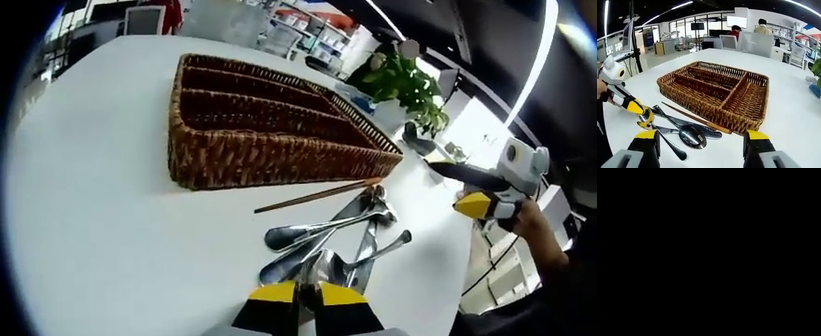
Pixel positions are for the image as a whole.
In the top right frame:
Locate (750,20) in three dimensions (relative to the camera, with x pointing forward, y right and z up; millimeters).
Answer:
(3770, 2087, 3089)

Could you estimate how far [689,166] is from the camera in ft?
0.424

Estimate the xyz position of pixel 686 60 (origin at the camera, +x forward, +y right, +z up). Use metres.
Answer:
(0.715, -0.165, 0.182)

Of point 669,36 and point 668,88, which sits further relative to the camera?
point 669,36

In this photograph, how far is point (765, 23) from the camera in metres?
1.633

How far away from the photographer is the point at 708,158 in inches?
5.77

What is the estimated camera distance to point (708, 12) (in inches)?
180.66

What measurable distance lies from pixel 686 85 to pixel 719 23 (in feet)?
18.148

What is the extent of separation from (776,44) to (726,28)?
9.013ft

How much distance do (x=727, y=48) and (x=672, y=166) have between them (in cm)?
224.4

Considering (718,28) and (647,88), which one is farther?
(718,28)

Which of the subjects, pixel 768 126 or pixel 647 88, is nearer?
pixel 768 126

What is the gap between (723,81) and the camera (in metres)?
0.363

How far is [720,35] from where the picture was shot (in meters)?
1.978

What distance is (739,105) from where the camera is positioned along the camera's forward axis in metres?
0.273

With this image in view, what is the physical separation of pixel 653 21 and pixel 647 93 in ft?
21.841

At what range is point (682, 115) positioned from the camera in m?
0.246
